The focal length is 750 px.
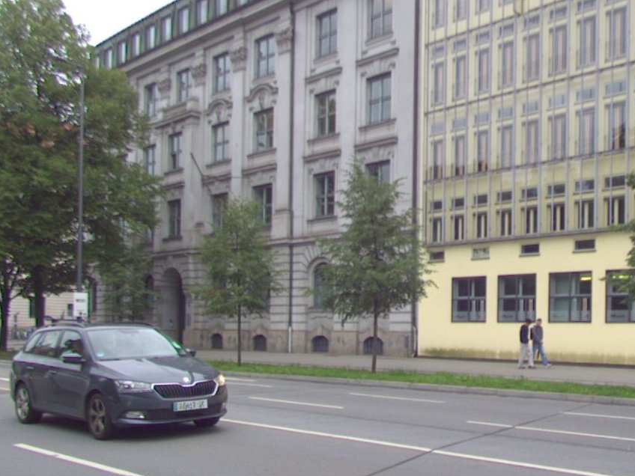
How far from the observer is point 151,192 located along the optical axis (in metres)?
42.8

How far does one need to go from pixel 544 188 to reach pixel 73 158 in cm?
2606

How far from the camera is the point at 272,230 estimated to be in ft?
138

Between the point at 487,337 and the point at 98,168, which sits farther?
the point at 98,168

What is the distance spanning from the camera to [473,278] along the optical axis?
31522 mm

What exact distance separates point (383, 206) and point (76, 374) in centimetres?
1559

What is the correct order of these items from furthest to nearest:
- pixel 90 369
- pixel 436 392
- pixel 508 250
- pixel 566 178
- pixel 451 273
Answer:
pixel 451 273, pixel 508 250, pixel 566 178, pixel 436 392, pixel 90 369

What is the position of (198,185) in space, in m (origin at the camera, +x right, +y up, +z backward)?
(-7.11, 3.04, -48.35)

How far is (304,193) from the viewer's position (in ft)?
134

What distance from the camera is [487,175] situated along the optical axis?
102 ft

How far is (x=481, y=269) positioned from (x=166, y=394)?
21983 millimetres

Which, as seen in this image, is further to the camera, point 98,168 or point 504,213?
point 98,168

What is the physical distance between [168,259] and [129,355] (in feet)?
129

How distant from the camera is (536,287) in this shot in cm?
3456

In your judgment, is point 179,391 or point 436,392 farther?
point 436,392

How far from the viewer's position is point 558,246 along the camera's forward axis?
28031 millimetres

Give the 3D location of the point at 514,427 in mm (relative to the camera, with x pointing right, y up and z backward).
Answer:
(2639, -2467, -9603)

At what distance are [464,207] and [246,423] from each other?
2304 centimetres

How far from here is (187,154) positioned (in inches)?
1911

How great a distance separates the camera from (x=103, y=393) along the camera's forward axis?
10.3m

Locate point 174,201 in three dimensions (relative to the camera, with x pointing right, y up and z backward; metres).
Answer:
(-9.21, 2.22, -51.98)

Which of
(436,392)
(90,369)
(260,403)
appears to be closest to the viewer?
(90,369)

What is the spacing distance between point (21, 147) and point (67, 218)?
4.36 m
